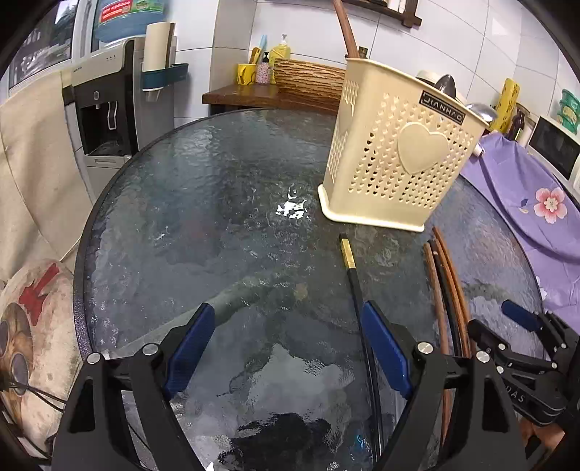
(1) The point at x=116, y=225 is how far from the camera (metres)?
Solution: 0.174m or so.
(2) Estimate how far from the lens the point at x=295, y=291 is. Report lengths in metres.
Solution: 0.163m, roughly.
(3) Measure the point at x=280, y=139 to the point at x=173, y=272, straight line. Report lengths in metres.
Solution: My estimate is 0.297m.
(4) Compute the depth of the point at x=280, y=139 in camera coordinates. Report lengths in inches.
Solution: Approximately 14.1in.
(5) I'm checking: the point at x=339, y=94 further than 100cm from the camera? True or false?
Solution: False.
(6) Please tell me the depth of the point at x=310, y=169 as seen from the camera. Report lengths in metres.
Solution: Its depth is about 0.295m.
